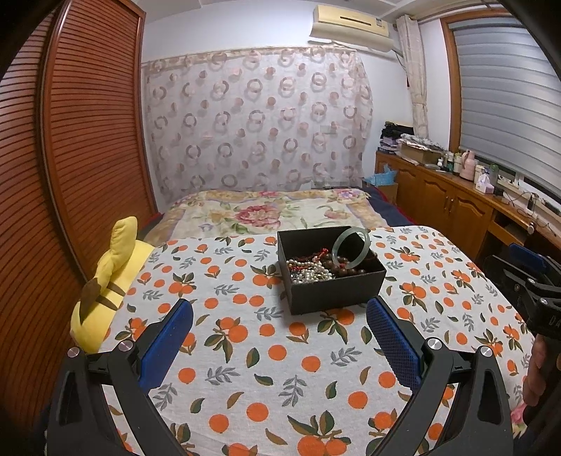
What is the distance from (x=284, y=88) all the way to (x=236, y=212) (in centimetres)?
140.2

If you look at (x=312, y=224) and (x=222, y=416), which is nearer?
(x=222, y=416)

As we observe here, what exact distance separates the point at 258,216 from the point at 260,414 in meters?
1.102

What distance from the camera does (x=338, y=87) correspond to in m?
1.723

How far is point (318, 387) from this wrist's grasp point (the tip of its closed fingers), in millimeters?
135

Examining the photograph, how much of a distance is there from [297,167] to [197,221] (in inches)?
53.56

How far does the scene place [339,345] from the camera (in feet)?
0.743

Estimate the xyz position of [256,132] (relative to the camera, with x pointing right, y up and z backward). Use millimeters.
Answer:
(-232, 1030, -1903)

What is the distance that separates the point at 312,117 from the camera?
1881mm

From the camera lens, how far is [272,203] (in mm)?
1351

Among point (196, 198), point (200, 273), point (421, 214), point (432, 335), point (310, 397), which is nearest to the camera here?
point (310, 397)

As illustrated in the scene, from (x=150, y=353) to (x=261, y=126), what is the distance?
7.036ft

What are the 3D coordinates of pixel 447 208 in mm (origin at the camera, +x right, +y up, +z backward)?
(1231, 223, -1229)

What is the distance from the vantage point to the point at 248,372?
0.199 metres

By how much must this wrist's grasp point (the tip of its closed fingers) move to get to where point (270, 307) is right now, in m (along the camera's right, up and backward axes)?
(-0.013, -0.059, -0.153)

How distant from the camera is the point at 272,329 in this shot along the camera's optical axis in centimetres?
25.1

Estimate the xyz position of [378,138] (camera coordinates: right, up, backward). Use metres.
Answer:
(1.093, 1.124, -2.040)

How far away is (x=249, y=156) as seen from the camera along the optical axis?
6.608 feet

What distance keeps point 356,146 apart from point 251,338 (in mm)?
2262

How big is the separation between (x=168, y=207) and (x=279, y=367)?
233.9 cm

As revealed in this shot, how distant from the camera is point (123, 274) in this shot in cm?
46.6

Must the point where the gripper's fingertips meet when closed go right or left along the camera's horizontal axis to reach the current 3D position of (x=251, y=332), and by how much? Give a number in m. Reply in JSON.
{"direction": "left", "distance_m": 0.035}

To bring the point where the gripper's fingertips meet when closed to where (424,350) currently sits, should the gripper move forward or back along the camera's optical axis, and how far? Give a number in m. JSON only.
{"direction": "back", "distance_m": 0.071}

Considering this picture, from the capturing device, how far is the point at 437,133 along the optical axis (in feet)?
4.990

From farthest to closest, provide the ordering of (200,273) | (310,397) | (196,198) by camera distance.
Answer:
1. (196,198)
2. (200,273)
3. (310,397)

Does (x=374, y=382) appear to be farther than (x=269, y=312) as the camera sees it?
No

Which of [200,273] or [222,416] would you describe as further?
[200,273]
